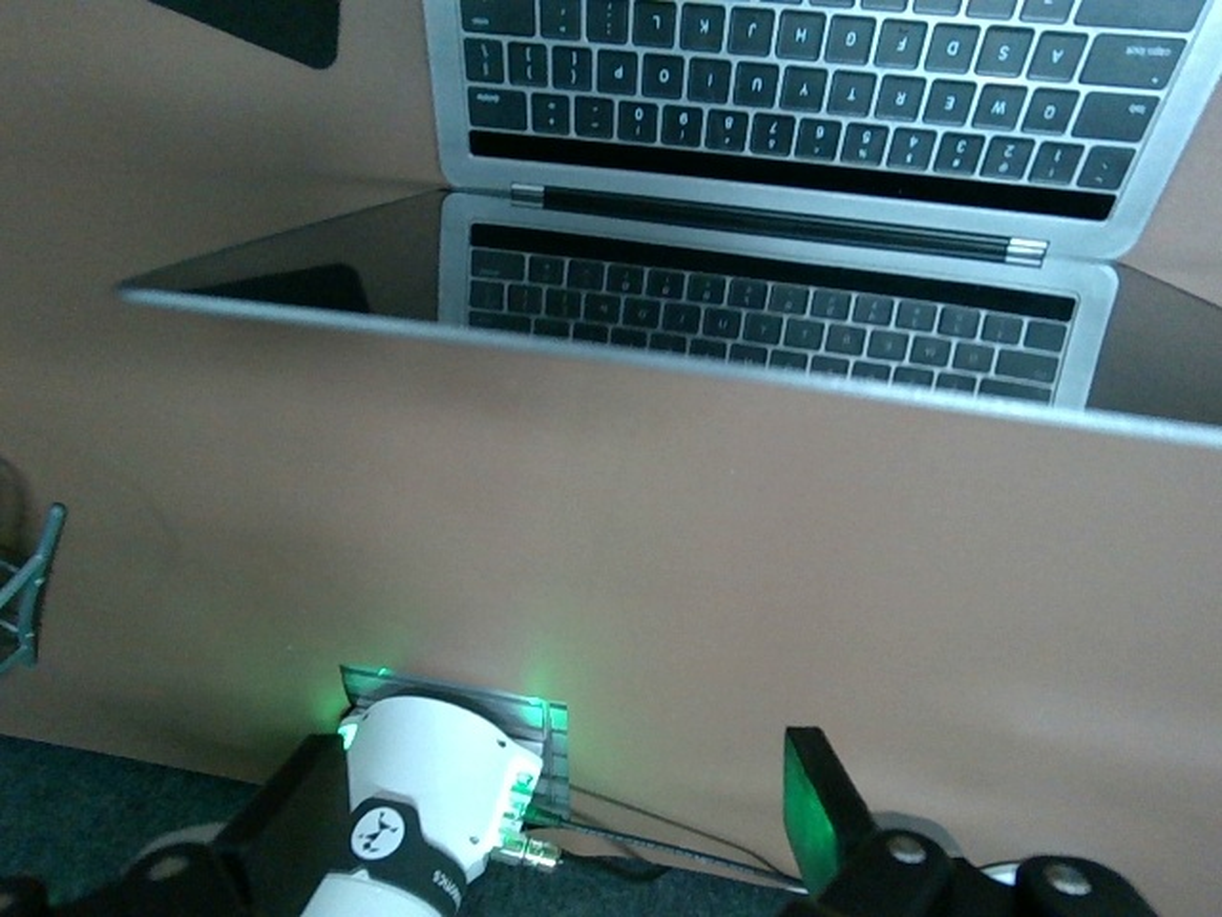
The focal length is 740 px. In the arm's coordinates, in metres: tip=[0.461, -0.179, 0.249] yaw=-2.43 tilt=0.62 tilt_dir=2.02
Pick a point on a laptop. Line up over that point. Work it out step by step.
Laptop: at (804, 306)
Spot straight below the gripper: (686, 272)
Gap right in the image ≈ 0.049 m
Gap up in the image ≈ 0.032 m, ignoring height (the point only appears below the landing spot because of the viewpoint)
Image right, in the arm's axes = (cos(yaw), sin(yaw)) = (cos(-2.43), sin(-2.43)) = (-0.757, -0.653)
Image up, in the arm's axes = (-sin(yaw), cos(yaw)) = (0.653, -0.757)
Move = gap right · image right + gap up · image up = 0.049 · (-0.757, -0.653) + 0.032 · (0.653, -0.757) = (-0.016, -0.056) m
New position = tip + move = (0.461, -0.179) + (-0.016, -0.056) = (0.445, -0.235) m
Length of the move = √((-0.016)² + (-0.056)²) = 0.058 m
Already lined up (within 0.02 m)? 0.058 ≥ 0.02, so no
